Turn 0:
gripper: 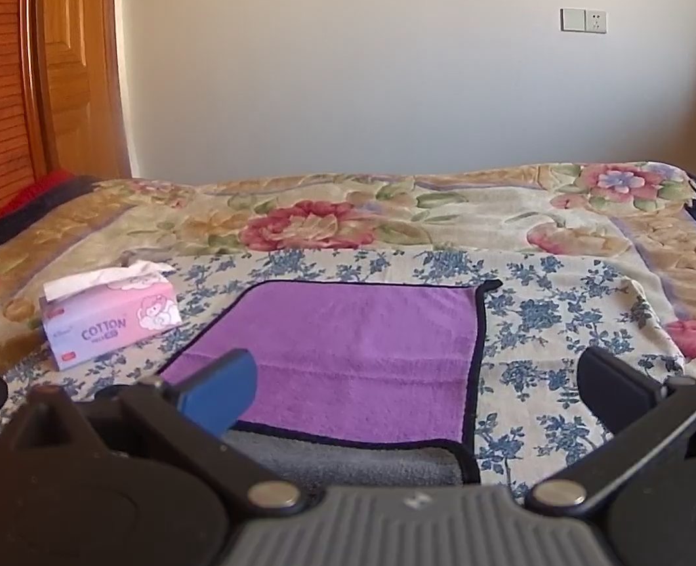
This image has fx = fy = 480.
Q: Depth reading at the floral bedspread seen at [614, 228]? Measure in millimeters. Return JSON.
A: {"result_mm": 700}
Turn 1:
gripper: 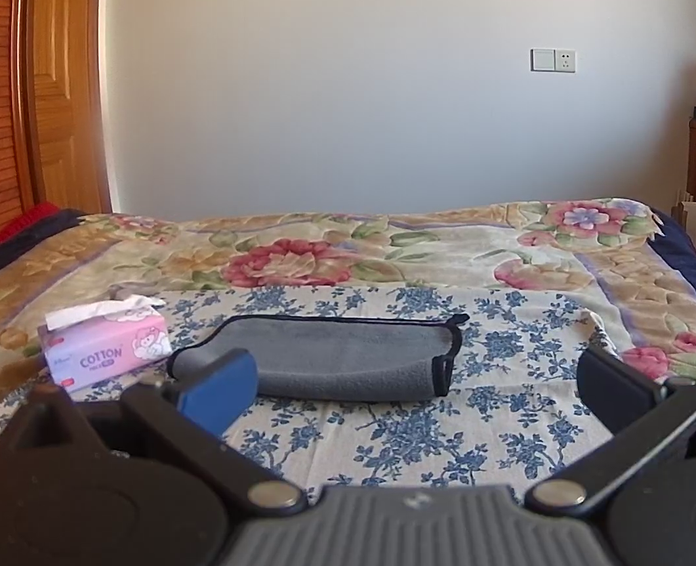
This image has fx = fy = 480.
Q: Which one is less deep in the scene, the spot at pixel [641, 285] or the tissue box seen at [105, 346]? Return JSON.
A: {"result": "tissue box seen at [105, 346]"}
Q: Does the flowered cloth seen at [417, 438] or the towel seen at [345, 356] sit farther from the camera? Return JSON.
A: {"result": "towel"}
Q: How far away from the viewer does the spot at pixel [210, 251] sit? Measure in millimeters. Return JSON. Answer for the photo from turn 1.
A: {"result_mm": 996}
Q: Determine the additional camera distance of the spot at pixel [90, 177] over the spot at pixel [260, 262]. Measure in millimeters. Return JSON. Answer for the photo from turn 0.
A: {"result_mm": 424}
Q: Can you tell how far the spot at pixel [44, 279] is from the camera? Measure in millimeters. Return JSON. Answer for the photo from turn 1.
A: {"result_mm": 786}
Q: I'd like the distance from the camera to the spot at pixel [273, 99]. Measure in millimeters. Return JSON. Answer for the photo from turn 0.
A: {"result_mm": 1756}
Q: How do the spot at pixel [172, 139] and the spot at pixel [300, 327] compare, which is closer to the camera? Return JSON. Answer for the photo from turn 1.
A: {"result": "spot at pixel [300, 327]"}
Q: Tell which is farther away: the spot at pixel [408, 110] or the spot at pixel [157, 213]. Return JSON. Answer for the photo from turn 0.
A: {"result": "spot at pixel [408, 110]"}
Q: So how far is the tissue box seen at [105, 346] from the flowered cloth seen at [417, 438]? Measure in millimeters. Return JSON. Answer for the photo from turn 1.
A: {"result_mm": 342}
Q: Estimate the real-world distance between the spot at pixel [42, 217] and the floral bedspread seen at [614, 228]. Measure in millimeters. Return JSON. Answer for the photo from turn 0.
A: {"result_mm": 1089}
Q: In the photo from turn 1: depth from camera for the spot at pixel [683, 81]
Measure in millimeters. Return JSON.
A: {"result_mm": 1392}
